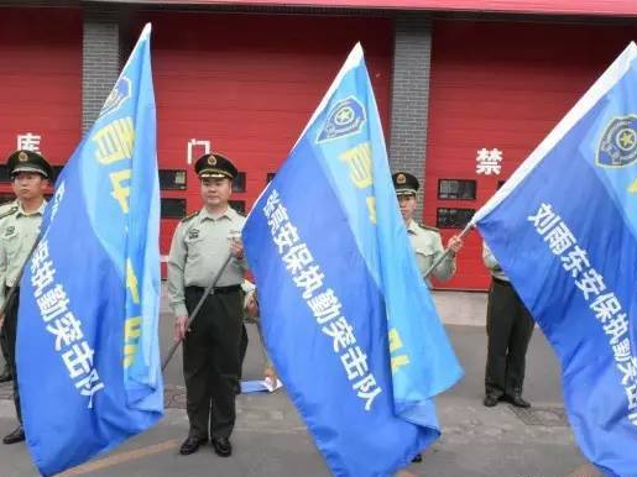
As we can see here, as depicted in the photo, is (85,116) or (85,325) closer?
(85,325)

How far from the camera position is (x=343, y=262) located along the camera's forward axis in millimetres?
2696

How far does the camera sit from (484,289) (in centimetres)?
917

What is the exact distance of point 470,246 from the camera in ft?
29.6

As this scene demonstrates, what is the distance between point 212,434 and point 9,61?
23.8 ft

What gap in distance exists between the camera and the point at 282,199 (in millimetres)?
2925

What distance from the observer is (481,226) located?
286 cm

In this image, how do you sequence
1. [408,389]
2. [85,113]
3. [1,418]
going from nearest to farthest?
[408,389] → [1,418] → [85,113]

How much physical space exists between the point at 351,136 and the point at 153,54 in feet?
22.3

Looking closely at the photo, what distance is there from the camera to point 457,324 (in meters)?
7.74

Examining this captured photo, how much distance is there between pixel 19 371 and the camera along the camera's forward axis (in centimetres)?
274

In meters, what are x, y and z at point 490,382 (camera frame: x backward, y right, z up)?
(-4.99, 1.39, -1.16)

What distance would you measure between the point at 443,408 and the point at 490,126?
17.3 feet

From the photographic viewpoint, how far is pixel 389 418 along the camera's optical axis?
2.59m

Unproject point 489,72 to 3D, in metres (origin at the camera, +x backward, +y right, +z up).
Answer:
(-8.88, 2.45, 2.39)

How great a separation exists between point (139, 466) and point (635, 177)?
3.07m

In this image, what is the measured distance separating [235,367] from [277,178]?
1.45 m

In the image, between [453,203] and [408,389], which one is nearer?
[408,389]

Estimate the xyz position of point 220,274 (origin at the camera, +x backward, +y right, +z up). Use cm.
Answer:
(-355, -57, -21)

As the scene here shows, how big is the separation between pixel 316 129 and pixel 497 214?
0.93m

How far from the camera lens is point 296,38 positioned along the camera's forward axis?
8785mm

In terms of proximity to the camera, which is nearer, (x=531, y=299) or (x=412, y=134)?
(x=531, y=299)

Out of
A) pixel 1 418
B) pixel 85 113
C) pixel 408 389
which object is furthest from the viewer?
pixel 85 113
